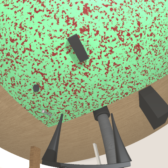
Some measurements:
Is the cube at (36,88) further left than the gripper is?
Yes.

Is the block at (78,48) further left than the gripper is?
Yes.

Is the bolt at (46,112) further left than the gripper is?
Yes.

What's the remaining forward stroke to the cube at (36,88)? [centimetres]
17.9 cm.

